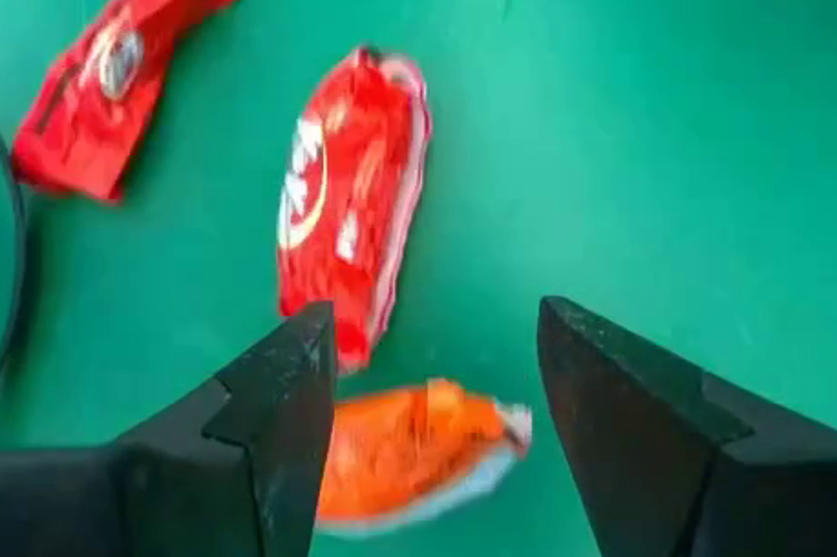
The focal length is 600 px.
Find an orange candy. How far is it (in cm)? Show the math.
Position in the image: (406, 444)
Endpoints: (405, 387), (434, 517)
Apparent size = sqrt((434 - 405)^2 + (517 - 387)^2) = 133 px
Real size: about 3.1 cm
Depth = focal length * real size / apparent size = 600 * 3.1 / 133 = 14.0 cm
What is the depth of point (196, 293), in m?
0.168
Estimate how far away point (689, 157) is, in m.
0.156
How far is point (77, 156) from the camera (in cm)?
16.5
